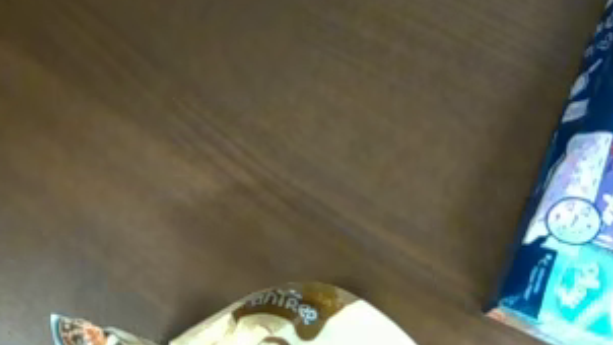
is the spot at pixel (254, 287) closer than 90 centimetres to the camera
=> Yes.
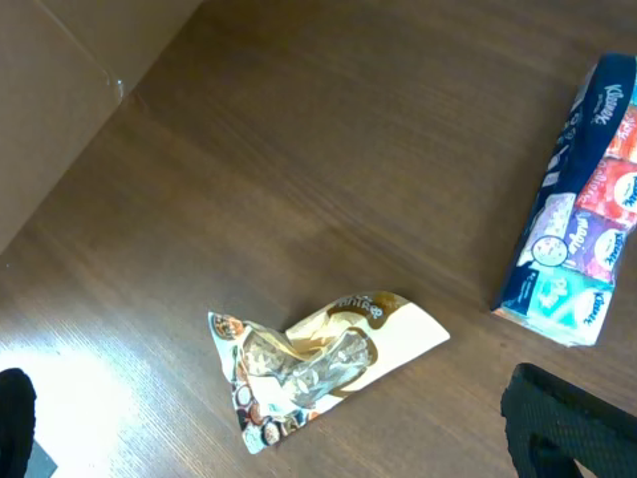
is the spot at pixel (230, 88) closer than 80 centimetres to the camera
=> Yes.
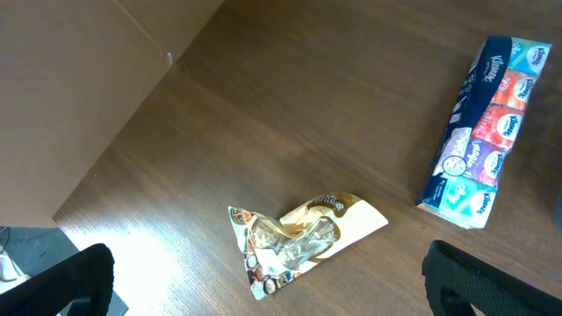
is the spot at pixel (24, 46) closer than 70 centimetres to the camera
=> Yes.
